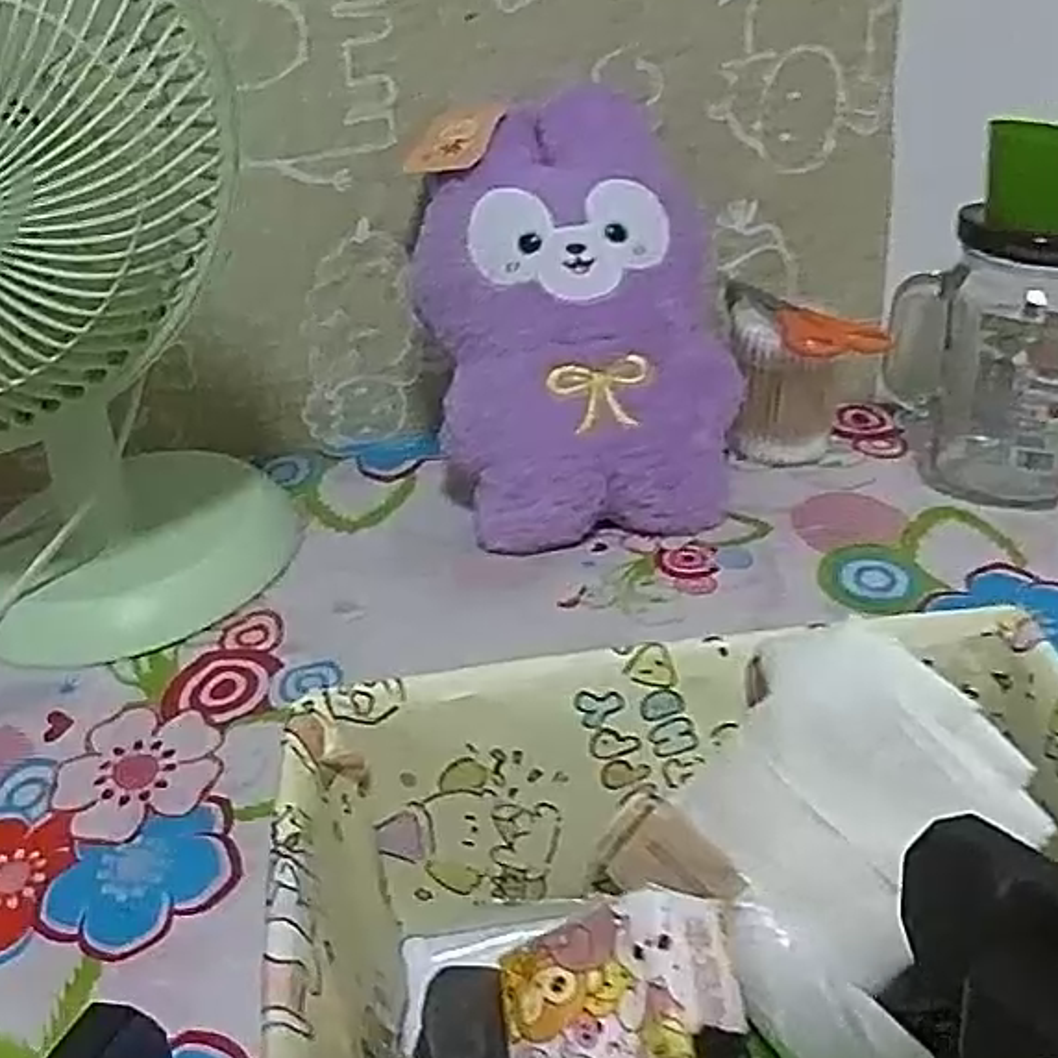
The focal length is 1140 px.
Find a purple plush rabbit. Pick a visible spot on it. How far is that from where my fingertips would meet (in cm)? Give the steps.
Where the fingertips would meet: pixel (635, 986), depth ≈ 13.1 cm
Purple plush rabbit: pixel (557, 269), depth ≈ 47.8 cm
Ahead = object depth - fingertip depth = 47.8 - 13.1 = 34.7 cm
Right of the fingertips ≈ -3.5 cm
Down from the fingertips ≈ -22.1 cm
Distance = √(ahead² + right² + down²) = √(34.7² + (-3.5)² + (-22.1)²) = 41.3 cm
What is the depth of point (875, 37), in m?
0.523
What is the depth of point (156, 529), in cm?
49.8
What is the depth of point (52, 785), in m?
0.391
